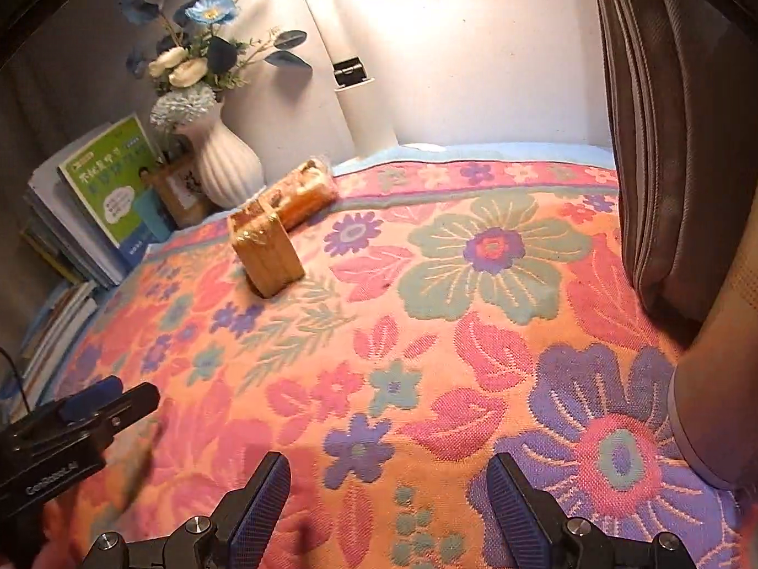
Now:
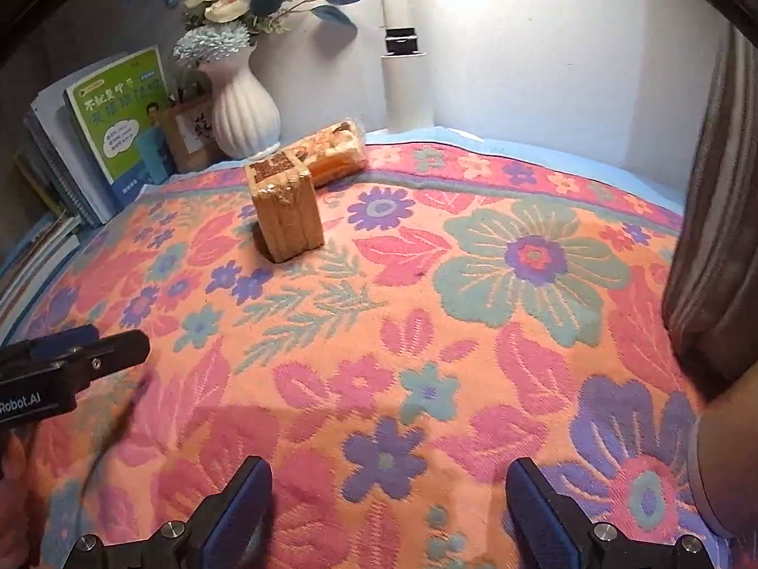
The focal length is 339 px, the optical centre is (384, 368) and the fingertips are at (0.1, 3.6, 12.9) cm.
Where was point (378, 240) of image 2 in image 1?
[351, 262]
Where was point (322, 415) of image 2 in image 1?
[306, 419]
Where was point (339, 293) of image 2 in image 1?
[318, 315]
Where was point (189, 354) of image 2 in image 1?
[199, 386]
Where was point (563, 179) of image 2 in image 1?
[520, 168]
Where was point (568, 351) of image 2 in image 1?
[525, 328]
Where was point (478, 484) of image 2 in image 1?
[441, 462]
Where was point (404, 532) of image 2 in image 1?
[376, 511]
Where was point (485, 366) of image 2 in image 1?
[446, 356]
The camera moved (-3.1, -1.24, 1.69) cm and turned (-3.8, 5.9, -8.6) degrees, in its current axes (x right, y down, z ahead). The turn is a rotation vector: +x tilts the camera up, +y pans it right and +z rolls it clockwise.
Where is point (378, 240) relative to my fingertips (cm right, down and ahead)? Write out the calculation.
Match in image 1: (351, 262)
Lens distortion: small
Corrected for the turn = (351, 262) rotated by (3.8, -5.9, 8.6) degrees = (333, 229)
Parallax in x = 333 - 378 = -45 px
Pixels from centre = 333 - 384 = -51 px
Depth = (focal length * move right - pixels from centre * move ahead) / parallax = (339 * (-3.1) - (-51) * 1.69) / (-45) = (-1050.9 - (-86.19)) / (-45) = -964.71 / (-45) = 21.4 cm
Right of the camera ≈ -0.4 cm
Down from the camera ≈ -8.5 cm
Offset = (right, down, depth) - fingertips = (-0.4, -8.5, 21.4) - (0.1, 3.6, 12.9) = (-0.5, -12.1, 8.5) cm
If I closed now, would that point be between the fingertips? no
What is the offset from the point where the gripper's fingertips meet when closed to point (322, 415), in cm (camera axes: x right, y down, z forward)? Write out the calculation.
Match in image 1: (306, 419)
Lens distortion: small
Corrected for the turn = (306, 419) rotated by (3.8, -5.9, 8.6) degrees = (264, 382)
Parallax in x = 264 - 322 = -58 px
Pixels from centre = 264 - 384 = -120 px
Depth = (focal length * move right - pixels from centre * move ahead) / parallax = (339 * (-3.1) - (-120) * 1.69) / (-58) = (-1050.9 - (-202.8)) / (-58) = -848.1 / (-58) = 14.6 cm
Right of the camera = (x - centre x) * depth / focal length = (322 - 384) * 14.6 / 339 = -2.7 cm
Down from the camera = (y - centre y) * depth / focal length = (415 - 368) * 14.6 / 339 = 2.0 cm
Offset = (right, down, depth) - fingertips = (-2.7, 2.0, 14.6) - (0.1, 3.6, 12.9) = (-2.8, -1.6, 1.7) cm
If I closed now, would that point be between the fingertips? no
